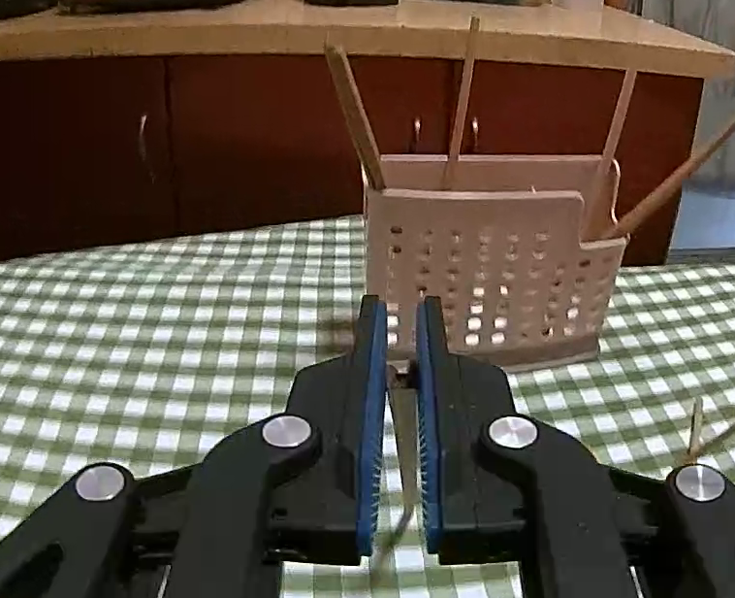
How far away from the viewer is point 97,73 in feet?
2.28

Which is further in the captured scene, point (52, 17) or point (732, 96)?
point (732, 96)

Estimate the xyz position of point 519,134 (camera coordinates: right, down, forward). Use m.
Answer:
(0.199, -0.212, 0.744)

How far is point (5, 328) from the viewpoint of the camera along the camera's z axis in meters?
0.44

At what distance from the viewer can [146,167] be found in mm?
769

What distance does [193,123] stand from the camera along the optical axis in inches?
28.92

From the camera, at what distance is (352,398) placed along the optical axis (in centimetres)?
9.6

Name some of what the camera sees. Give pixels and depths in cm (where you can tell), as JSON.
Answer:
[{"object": "green checked tablecloth", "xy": [112, 368], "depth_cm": 42.2}, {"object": "kitchen counter", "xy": [306, 28], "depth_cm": 65.6}, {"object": "chopstick", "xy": [403, 475]}, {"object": "pale pink perforated utensil basket", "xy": [491, 271], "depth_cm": 38.2}]

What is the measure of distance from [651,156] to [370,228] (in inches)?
22.95

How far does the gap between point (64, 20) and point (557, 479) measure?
89.5 centimetres

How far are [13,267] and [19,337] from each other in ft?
0.40

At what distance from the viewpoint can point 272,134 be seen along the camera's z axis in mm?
744

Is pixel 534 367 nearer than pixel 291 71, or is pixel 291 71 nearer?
pixel 534 367

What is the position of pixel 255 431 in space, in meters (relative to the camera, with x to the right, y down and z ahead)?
(-0.016, 0.020, 0.085)

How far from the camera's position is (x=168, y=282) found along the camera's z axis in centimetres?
52.2

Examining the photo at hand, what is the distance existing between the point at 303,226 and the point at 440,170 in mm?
289

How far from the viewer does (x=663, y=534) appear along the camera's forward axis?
2.71 inches

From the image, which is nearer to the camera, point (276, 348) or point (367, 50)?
point (276, 348)
